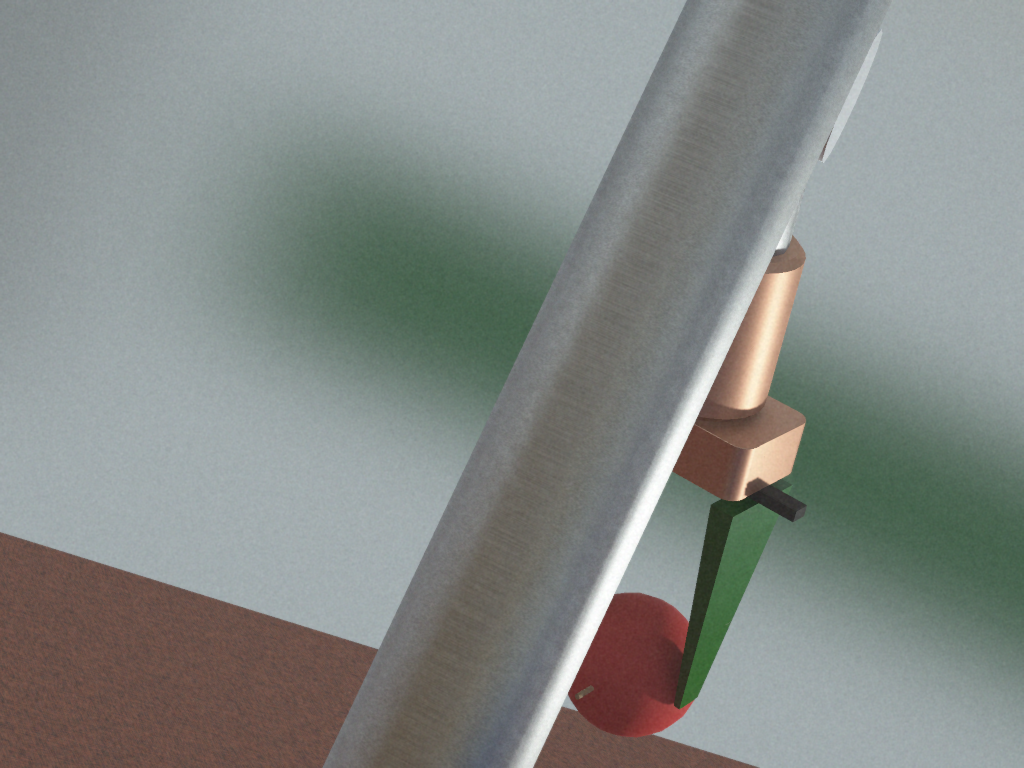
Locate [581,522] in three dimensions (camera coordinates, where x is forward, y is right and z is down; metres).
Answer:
(0.428, 0.014, 0.029)

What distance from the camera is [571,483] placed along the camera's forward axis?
1.402 feet

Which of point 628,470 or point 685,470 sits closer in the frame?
point 628,470

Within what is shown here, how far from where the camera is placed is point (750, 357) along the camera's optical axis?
2.637ft

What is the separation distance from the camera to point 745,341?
2.621ft

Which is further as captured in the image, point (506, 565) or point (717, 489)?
point (717, 489)

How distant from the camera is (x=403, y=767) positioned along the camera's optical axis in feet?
1.393

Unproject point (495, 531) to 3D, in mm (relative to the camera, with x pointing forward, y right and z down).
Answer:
(428, -3, 31)

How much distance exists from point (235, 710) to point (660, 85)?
3910mm

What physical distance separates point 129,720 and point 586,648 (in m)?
3.587

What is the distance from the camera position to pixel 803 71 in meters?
0.434

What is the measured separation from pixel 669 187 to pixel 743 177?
0.051 feet

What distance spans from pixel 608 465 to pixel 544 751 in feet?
15.105

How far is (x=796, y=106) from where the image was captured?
435 millimetres

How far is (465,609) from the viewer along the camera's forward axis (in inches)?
16.82

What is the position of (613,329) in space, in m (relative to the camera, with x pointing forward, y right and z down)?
(0.430, 0.021, -0.011)

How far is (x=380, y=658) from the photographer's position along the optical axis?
43.9 centimetres

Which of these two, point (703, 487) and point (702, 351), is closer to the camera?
point (702, 351)

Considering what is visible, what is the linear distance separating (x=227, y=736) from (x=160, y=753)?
0.888ft

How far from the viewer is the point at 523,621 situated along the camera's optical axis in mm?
426

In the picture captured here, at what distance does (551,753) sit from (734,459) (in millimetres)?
4242
